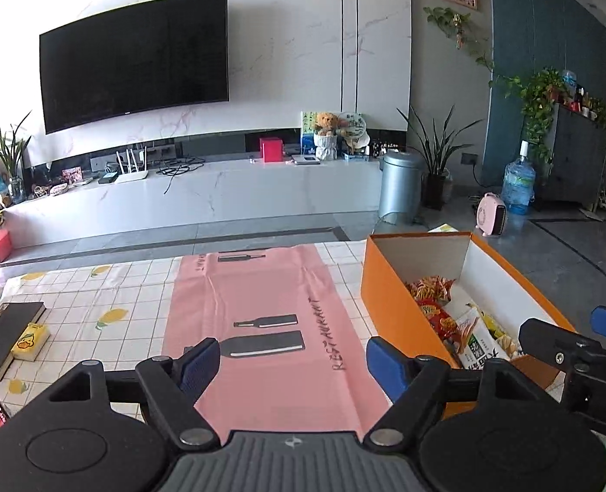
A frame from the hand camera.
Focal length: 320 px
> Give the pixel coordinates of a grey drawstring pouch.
Not visible
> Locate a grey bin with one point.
<398, 187>
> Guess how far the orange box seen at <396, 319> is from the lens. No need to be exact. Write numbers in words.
Four hundred eleven millimetres
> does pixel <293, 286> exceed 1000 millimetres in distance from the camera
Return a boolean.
False
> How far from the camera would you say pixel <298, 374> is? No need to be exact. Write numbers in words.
Four hundred ten millimetres
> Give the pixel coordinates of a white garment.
Not visible
